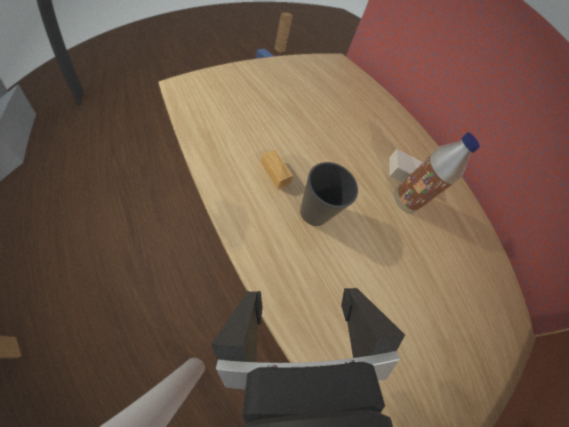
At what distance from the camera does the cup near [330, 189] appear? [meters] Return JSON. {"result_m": 0.344}
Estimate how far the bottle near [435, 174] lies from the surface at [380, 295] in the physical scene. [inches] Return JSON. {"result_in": 8.3}
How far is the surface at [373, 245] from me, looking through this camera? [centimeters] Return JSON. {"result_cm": 36.0}
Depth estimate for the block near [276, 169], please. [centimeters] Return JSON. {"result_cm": 35.8}
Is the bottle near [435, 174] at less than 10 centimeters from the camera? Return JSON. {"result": false}
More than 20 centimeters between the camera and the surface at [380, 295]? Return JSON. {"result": true}
